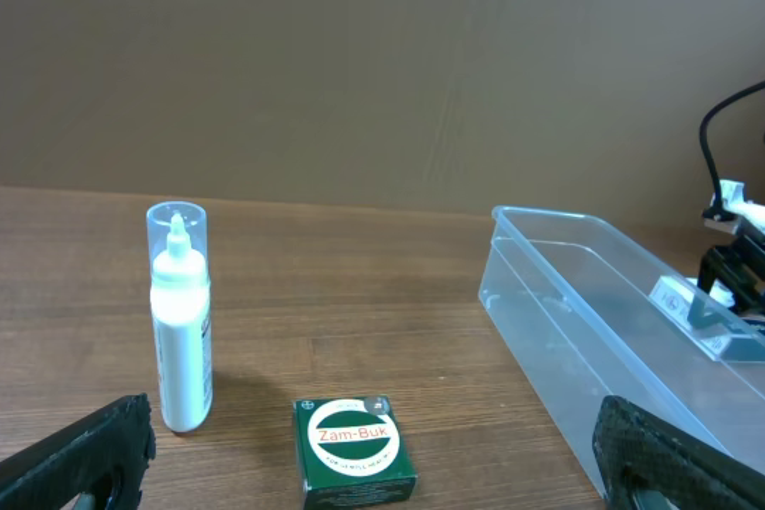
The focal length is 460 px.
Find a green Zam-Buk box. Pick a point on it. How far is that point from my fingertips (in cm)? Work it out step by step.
Where the fingertips would meet: at (372, 419), depth: about 9.5 cm
Green Zam-Buk box: at (354, 452), depth: about 26.8 cm
Forward = object depth - fingertip depth = 26.8 - 9.5 = 17.3 cm
Right of the fingertips: about -1.2 cm
Down from the fingertips: about 8.1 cm
Total distance = sqrt(forward^2 + right^2 + down^2) = sqrt(17.3^2 + (-1.2)^2 + 8.1^2) = 19.1 cm
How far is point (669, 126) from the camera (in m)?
0.694
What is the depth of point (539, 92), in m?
0.614
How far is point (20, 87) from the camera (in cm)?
47.2
